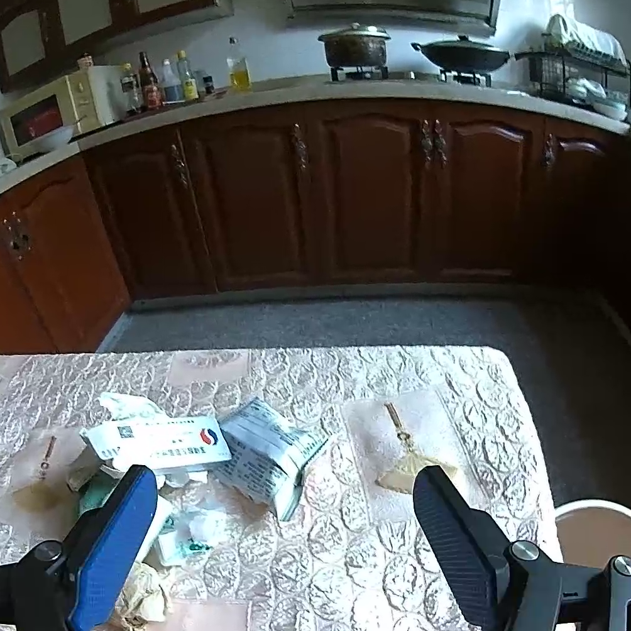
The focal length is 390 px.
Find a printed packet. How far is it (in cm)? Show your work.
Pixel: (270, 458)
Edges: (242, 493), (282, 415)
Apparent span = sqrt((282 - 242)^2 + (493 - 415)^2) = 88 px
Physical span ≈ 7.8 cm
Distance from the camera = focal length * physical span / apparent span = 390 * 7.8 / 88 = 34.6 cm
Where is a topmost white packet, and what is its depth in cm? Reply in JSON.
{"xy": [157, 442], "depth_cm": 29.8}
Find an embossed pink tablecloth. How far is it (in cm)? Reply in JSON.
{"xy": [402, 584], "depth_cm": 24.2}
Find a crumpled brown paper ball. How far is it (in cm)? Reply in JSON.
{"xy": [148, 599], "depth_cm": 24.3}
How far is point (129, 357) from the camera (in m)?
0.498
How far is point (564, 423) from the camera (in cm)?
91.3
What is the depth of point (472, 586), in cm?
6.9
